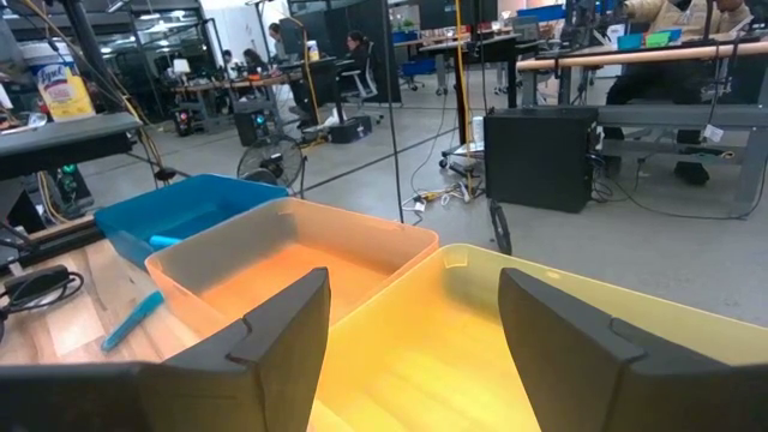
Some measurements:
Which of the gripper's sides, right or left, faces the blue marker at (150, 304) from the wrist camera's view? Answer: Left.
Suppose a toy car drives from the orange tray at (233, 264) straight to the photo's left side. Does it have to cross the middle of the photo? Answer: No.
